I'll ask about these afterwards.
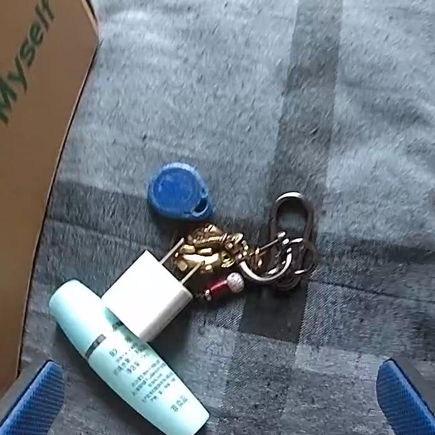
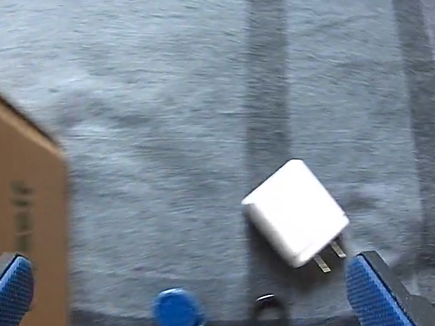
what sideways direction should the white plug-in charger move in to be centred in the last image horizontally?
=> left
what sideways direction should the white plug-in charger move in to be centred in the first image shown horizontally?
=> right
